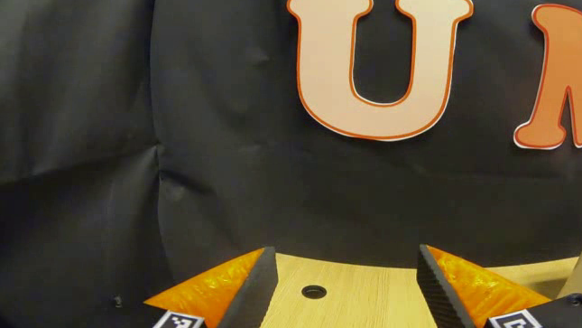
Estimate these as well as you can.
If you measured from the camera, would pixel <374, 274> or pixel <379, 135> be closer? pixel <379, 135>
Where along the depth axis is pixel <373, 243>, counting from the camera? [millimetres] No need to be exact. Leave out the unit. 607
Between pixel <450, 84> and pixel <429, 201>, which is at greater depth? pixel <429, 201>
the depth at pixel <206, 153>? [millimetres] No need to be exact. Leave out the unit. 587
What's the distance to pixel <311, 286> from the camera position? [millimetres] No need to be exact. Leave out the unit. 594
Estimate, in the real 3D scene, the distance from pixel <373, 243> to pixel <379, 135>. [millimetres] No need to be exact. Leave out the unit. 282
